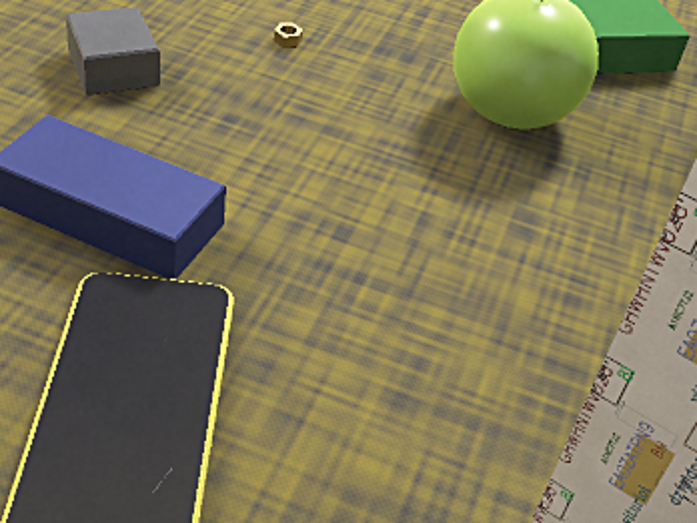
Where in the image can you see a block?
(109, 195)

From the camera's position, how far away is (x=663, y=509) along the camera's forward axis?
31.6cm

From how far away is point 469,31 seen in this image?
564 millimetres

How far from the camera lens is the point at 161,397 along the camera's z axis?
1.348 feet

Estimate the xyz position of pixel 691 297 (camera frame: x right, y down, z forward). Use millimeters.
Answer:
(92, 10, 268)

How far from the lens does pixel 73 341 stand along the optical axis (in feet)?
1.398

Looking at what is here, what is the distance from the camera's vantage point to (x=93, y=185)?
47.1 cm

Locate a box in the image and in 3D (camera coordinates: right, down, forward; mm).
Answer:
(603, 1), at (174, -177, 671)

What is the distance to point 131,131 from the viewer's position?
549mm

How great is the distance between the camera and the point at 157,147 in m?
0.542

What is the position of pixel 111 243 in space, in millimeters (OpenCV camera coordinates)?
(-113, -9, 472)

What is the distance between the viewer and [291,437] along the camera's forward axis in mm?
415
